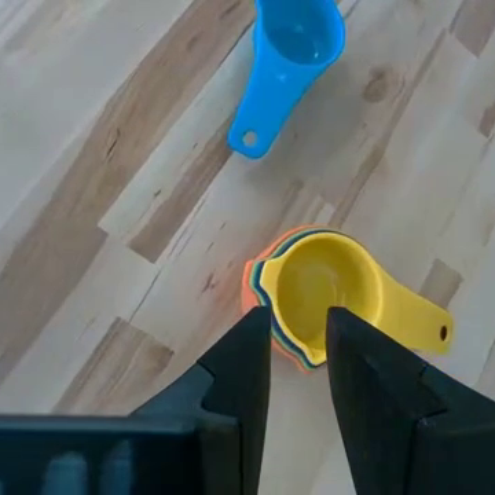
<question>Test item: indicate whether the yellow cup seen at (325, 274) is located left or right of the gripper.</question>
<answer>Right.</answer>
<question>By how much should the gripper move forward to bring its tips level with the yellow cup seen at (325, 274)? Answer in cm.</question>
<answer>Approximately 16.7 cm.</answer>
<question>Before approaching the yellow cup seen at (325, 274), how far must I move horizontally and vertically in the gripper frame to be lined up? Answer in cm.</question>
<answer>Right by 2.9 cm, then down by 5.6 cm.</answer>
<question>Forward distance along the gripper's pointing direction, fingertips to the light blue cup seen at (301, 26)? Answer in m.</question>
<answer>Approximately 0.272 m.</answer>
